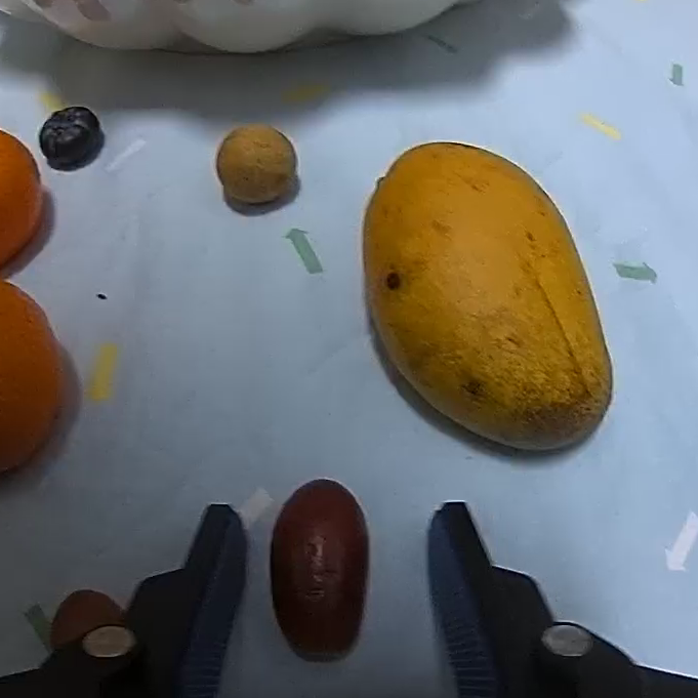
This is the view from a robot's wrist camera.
> Would cropping away the left half of this picture keep the blueberry in view?
No
> With sorted(objs, key=lambda o: -o.x), would the blueberry appear before or after a detection at the image's centre column?
After
> Leaving out the nearer of the blueberry and the small dark red oval fruit at [317, 549] to the camera, is the small dark red oval fruit at [317, 549] the one left?
No
> Which is nearer to bumping into the top border of the picture: the small dark red oval fruit at [317, 549] or the blueberry?
The blueberry
> Of the small dark red oval fruit at [317, 549] and the blueberry, is the blueberry the one that isn't nearer the camera?
Yes
